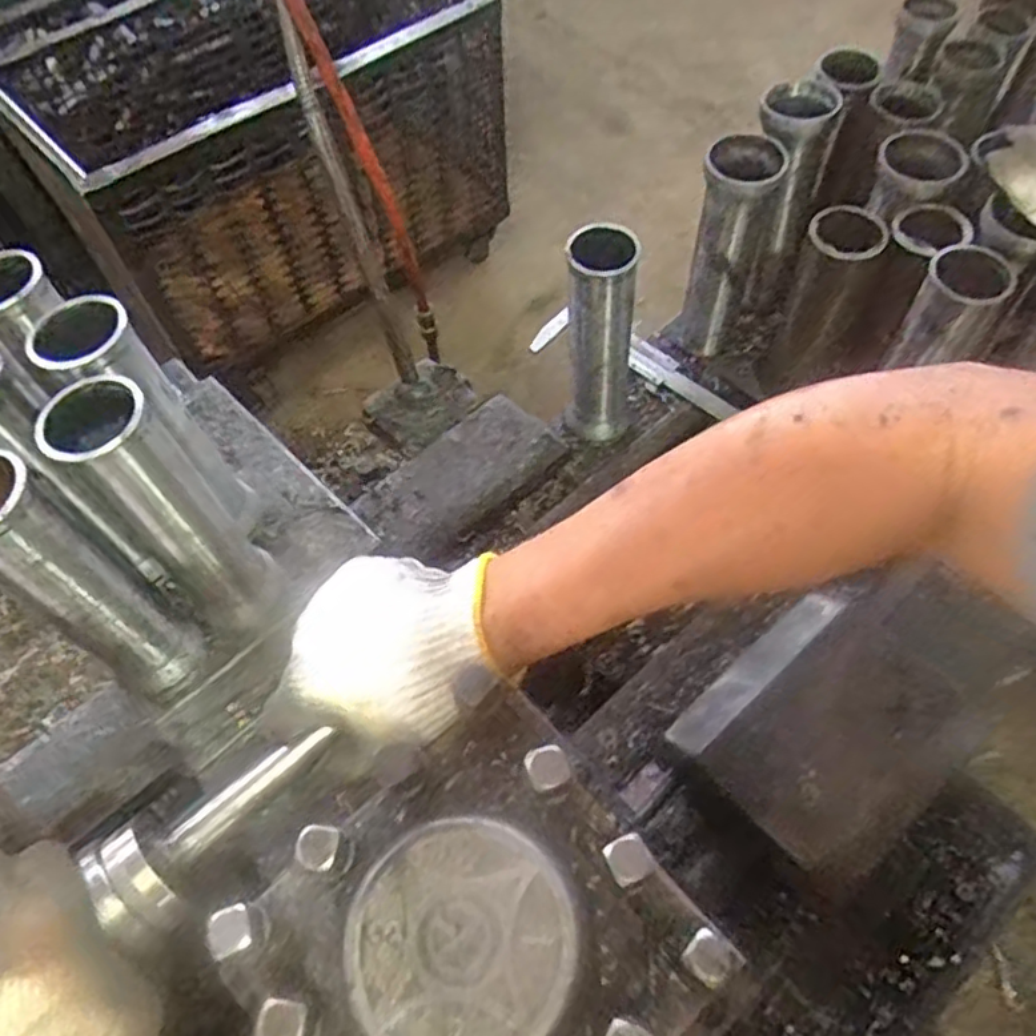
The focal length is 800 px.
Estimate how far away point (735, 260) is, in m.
0.64
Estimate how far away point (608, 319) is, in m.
0.60
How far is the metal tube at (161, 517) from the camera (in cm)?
46.0
